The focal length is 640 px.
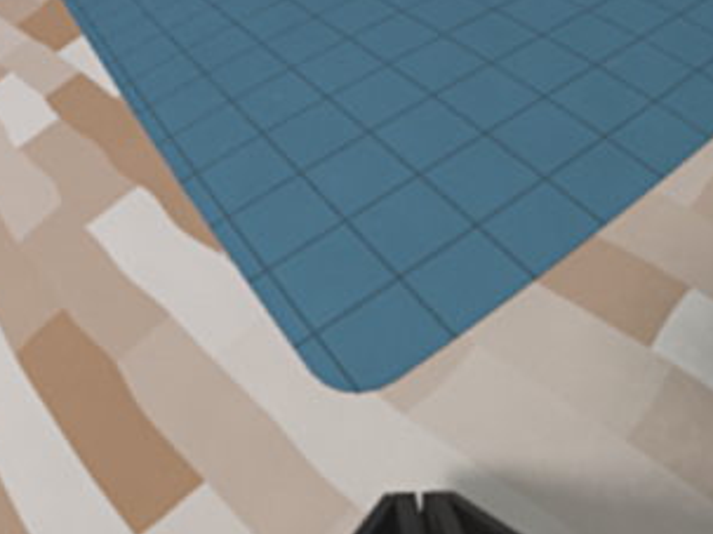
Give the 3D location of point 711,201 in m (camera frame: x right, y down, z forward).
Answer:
(0.084, -0.015, 0.134)

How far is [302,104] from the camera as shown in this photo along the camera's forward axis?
0.593 ft

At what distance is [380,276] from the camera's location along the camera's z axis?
0.456ft

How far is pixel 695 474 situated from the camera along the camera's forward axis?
10.0cm

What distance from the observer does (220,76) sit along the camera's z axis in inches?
7.82

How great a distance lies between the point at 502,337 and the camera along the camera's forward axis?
0.125 meters

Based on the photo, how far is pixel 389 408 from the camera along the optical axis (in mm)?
121

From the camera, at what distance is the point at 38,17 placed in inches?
10.68

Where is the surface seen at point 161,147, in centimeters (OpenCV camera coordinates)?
(-5.8, -3.6, 18.2)

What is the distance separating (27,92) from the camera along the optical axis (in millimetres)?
225

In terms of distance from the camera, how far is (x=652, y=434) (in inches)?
4.19
